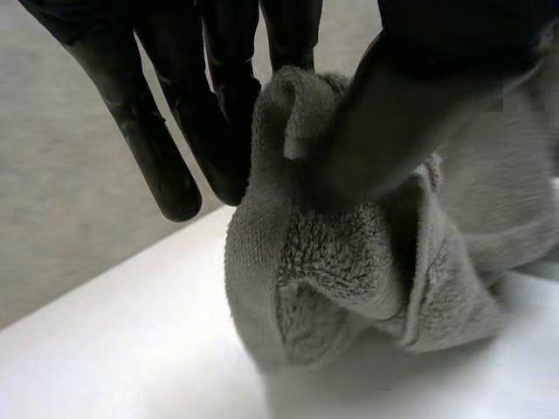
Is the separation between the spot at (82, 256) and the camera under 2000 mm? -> Yes.
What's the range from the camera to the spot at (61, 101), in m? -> Approx. 0.620 m.
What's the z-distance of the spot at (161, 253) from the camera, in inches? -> Approx. 27.2 in.
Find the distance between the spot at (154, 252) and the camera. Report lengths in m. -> Approx. 0.702 m.
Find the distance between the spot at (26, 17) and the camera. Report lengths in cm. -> Approx. 57.8 cm.
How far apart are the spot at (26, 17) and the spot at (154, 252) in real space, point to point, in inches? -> Approx. 18.3 in.
